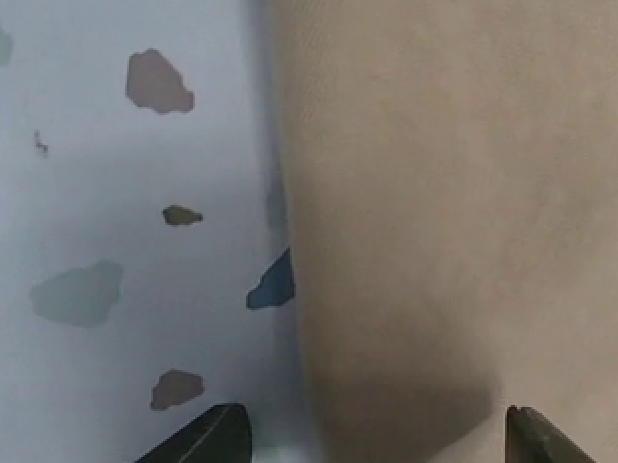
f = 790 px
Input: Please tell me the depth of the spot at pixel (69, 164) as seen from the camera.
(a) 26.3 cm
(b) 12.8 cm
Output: b
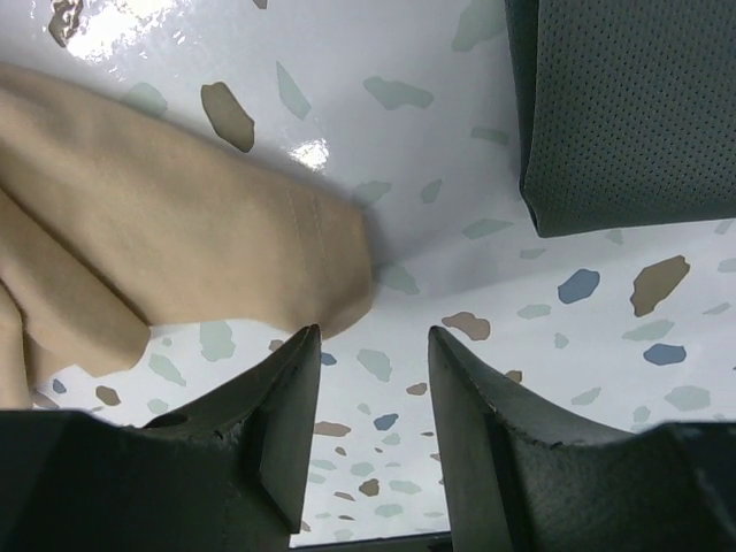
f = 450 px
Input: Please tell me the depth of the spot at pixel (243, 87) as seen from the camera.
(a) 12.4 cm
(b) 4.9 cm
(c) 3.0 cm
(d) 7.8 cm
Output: a
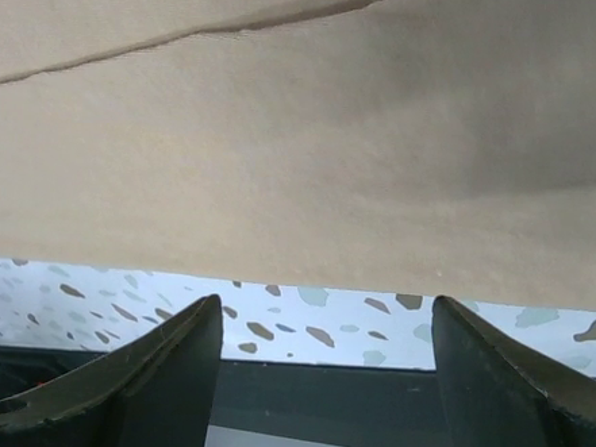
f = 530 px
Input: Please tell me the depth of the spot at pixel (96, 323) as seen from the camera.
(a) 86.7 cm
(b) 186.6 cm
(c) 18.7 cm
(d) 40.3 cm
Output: d
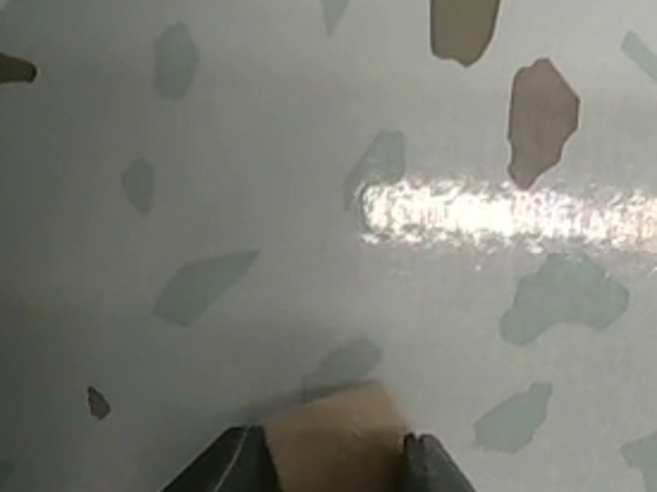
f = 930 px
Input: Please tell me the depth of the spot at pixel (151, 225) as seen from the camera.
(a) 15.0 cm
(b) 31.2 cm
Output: a
